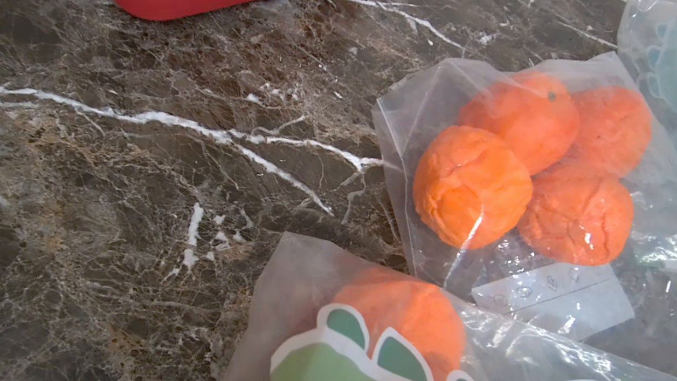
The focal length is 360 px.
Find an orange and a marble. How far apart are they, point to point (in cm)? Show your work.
Orange: at (471, 183), depth ≈ 21.4 cm
Marble: at (51, 168), depth ≈ 21.6 cm
Gap across the image ≈ 25.0 cm
Depth gap = 21.6 - 21.4 = 0.2 cm
Straight-line distance = sqrt(gap across the image^2 + depth gap^2) = sqrt(25.0^2 + 0.2^2) = 25.0 cm
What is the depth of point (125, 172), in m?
0.226
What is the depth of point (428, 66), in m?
0.325
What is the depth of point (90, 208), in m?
0.213
